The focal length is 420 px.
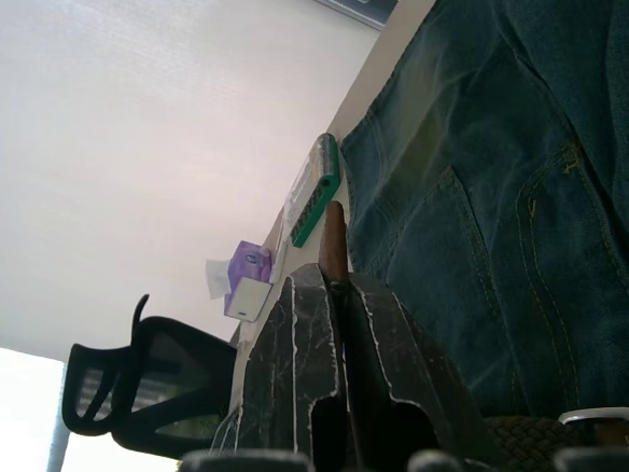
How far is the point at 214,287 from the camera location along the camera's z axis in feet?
2.520

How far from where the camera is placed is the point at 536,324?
0.633 feet

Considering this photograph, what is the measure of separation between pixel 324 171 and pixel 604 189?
0.405 metres

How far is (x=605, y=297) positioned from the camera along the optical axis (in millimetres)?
168

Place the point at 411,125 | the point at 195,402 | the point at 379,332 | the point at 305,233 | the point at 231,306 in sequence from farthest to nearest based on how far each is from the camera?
1. the point at 195,402
2. the point at 231,306
3. the point at 305,233
4. the point at 411,125
5. the point at 379,332

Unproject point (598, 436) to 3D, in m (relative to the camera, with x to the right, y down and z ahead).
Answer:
(0.096, 0.068, 0.145)

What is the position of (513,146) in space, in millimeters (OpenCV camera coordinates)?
(115, -52, 246)

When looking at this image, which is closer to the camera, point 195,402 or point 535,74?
point 535,74

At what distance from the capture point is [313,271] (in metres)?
0.088

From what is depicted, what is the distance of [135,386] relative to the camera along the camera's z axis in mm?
1092

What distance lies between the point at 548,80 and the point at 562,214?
0.238 feet

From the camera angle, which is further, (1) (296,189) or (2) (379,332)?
(1) (296,189)

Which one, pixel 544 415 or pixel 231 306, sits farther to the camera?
pixel 231 306

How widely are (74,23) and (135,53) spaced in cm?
11.7

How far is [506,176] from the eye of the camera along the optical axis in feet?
0.801

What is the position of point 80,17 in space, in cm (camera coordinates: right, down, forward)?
(-43.7, -40.7, 76.7)

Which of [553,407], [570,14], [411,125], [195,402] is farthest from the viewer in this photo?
[195,402]

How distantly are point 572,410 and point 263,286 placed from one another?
600mm

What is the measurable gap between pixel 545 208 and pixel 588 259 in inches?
1.49

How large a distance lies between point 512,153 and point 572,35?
0.065m

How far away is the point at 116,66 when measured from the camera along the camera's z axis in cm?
82.4

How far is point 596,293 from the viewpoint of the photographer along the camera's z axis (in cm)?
17.2

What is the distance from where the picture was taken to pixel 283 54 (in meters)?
0.791
